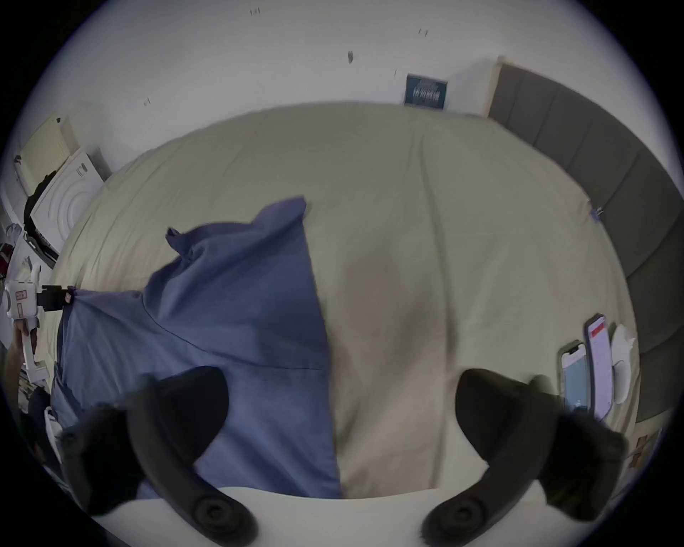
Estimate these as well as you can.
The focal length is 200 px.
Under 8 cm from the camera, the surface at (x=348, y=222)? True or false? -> false
